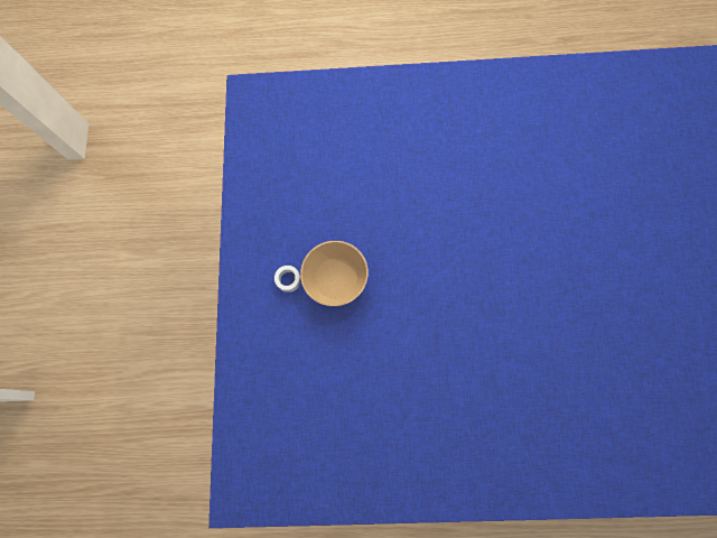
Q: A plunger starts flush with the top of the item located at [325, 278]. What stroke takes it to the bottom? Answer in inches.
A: 1.5 inches
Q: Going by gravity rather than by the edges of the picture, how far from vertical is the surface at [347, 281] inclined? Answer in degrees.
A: 90°
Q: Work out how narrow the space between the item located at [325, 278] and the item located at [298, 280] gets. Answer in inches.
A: 0.4 inches
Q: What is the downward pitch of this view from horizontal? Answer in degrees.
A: 74°
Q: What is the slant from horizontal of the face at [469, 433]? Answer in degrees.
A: 0°
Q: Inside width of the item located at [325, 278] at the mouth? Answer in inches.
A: 4.6 inches
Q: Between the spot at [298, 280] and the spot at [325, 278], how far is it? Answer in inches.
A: 2.0 inches
